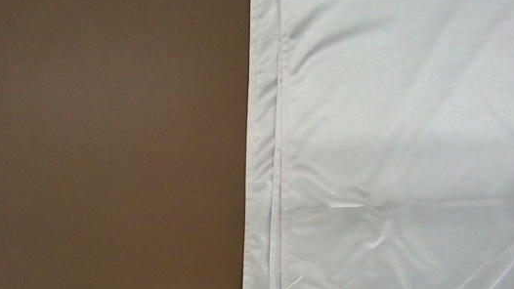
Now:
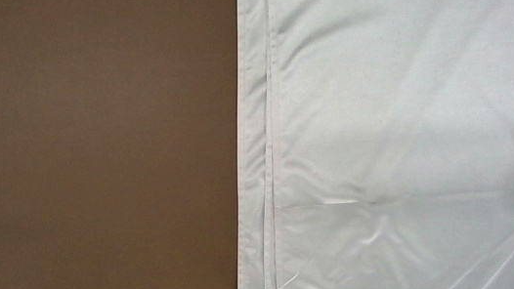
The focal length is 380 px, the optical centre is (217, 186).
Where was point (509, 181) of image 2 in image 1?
[512, 189]
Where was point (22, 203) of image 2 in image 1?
[31, 199]
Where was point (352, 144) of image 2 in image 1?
[359, 149]
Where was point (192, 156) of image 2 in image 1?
[201, 157]
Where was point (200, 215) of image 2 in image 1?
[208, 215]
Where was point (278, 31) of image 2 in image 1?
[289, 36]
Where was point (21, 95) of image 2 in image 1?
[33, 92]
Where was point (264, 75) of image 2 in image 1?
[275, 79]
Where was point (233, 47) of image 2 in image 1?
[245, 50]
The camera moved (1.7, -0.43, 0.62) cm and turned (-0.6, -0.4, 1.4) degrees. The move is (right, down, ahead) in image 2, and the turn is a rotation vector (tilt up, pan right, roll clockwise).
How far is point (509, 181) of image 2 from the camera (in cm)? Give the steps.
Same point in image 1: (512, 189)
Lens distortion: small
Corrected for the turn = (512, 189) rotated by (0.6, 0.4, -1.4) degrees = (516, 178)
Shift in x = 516 − 509 = 7 px, too small to triangulate
Depth by eye ≈ 57.0 cm
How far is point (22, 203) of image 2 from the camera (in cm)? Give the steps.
Same point in image 1: (31, 199)
Lens distortion: small
Corrected for the turn = (31, 199) rotated by (0.6, 0.4, -1.4) degrees = (35, 199)
Shift in x = 35 − 22 = 13 px
Pixels from centre = 35 − 217 = -182 px
Depth = (focal length × move right − pixels from centre × move ahead) / shift = (380 × 1.7 − (-182) × 0.62) / 13 = (646 − (-112.84)) / 13 = 758.84 / 13 = 58.4 cm
